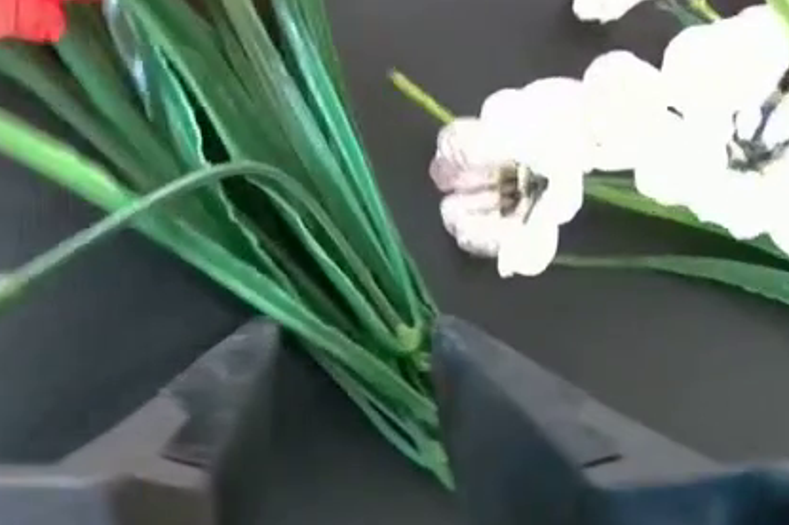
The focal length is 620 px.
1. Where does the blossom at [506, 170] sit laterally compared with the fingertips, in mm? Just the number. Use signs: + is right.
25
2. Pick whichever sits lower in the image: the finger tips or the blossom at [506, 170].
the finger tips
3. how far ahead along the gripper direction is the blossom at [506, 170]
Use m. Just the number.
0.008
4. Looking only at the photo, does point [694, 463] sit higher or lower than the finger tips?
lower
